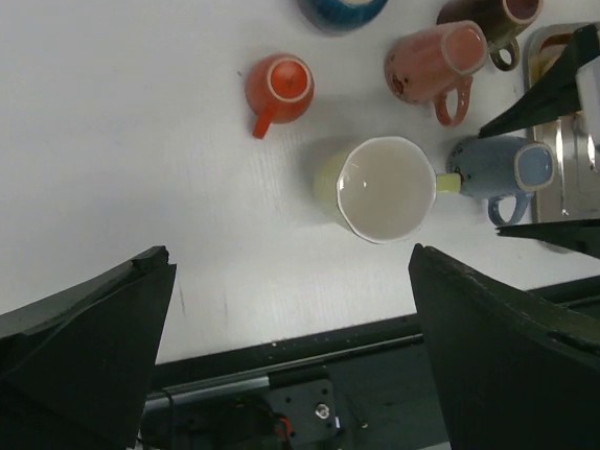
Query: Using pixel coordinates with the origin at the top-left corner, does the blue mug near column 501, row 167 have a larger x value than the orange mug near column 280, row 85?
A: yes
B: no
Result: A
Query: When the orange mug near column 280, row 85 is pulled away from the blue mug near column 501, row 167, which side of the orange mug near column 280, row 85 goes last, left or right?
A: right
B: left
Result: A
